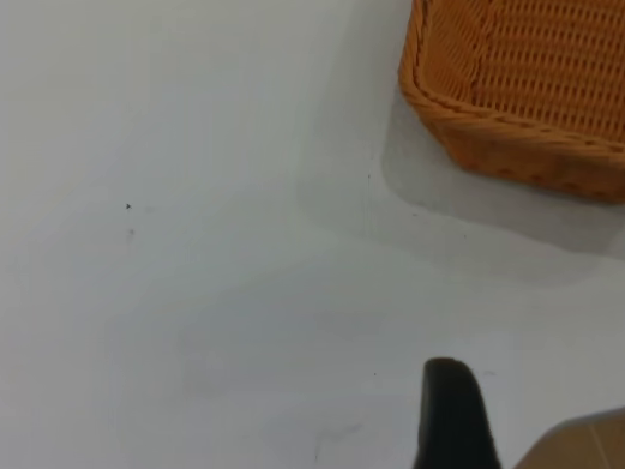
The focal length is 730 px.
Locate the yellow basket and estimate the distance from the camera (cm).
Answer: (554, 67), 51.0 centimetres
